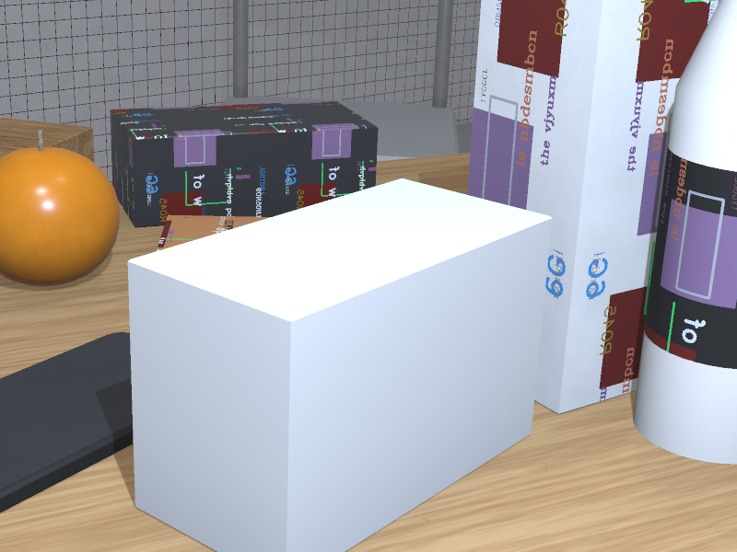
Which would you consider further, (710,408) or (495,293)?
(710,408)

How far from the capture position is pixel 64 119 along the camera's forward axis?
3145 millimetres

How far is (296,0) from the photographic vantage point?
11.648 feet

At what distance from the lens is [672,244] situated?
1.476 ft

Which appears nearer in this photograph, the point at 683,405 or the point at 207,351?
the point at 207,351

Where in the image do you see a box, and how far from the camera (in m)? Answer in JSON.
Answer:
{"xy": [333, 364], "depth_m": 0.362}

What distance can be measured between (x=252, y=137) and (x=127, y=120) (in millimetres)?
79

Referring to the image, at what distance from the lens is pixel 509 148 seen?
0.492 metres

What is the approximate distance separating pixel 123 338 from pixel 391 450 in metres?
0.177

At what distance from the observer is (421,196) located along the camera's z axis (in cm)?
46.2

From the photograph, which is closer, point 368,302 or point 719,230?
point 368,302

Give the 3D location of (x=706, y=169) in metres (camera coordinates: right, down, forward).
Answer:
(0.121, -0.038, 0.430)

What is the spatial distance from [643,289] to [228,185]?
11.66 inches

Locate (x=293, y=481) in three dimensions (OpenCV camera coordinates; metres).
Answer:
(-0.023, 0.062, 0.361)

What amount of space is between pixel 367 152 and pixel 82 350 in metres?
0.275

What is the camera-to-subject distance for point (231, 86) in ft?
11.417

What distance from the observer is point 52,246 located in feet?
1.883

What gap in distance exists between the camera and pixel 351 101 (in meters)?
2.287
